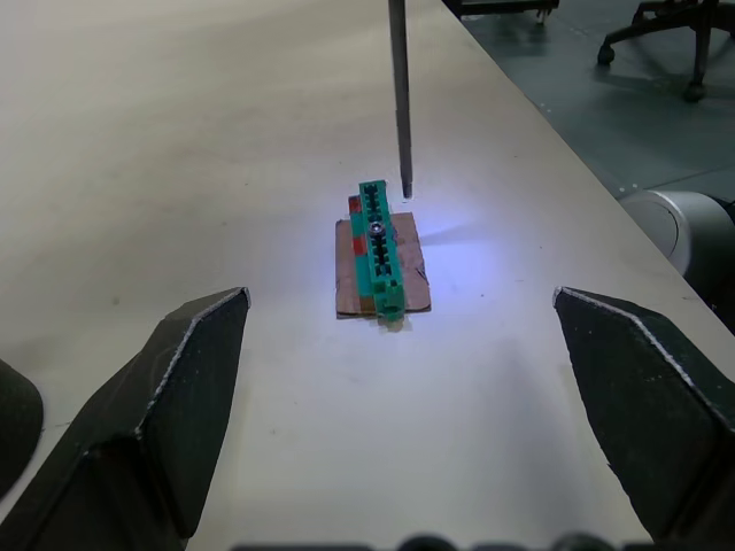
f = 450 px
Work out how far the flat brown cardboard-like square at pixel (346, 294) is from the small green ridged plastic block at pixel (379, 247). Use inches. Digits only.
0.7

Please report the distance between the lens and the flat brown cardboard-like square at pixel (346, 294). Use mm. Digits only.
141

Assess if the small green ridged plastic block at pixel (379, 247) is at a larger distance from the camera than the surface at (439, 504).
Yes.

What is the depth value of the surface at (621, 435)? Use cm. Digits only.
7.7

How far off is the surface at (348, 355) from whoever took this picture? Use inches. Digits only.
5.1

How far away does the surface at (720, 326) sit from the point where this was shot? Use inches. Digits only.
4.9

